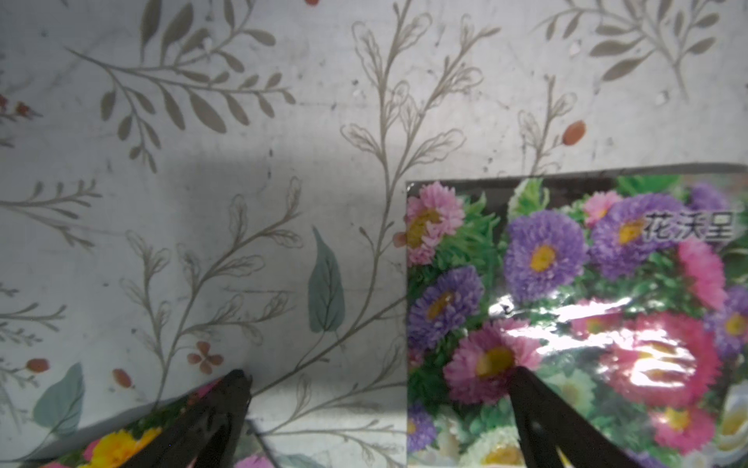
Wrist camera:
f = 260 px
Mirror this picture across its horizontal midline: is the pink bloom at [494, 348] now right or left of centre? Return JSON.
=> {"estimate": "right"}
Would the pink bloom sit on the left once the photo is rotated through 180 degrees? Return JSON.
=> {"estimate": "yes"}
